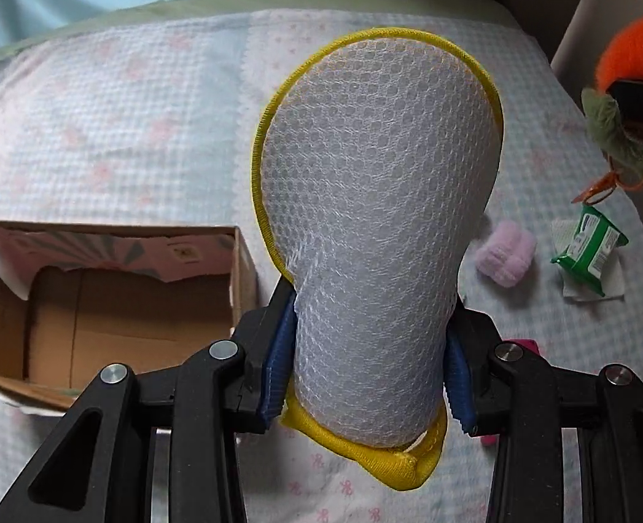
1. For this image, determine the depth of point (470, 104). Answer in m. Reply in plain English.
Point (470, 104) sits 0.081 metres from the camera.
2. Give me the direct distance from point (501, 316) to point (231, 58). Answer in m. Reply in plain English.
The Euclidean distance from point (501, 316) to point (231, 58) measures 0.526 metres.
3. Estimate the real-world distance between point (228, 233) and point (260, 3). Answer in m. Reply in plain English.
The real-world distance between point (228, 233) and point (260, 3) is approximately 0.513 metres.
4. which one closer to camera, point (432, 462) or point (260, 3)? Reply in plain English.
Measured from the camera, the closer of point (432, 462) and point (260, 3) is point (432, 462).
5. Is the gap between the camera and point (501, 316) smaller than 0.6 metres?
yes
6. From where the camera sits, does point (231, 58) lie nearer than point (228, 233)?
no
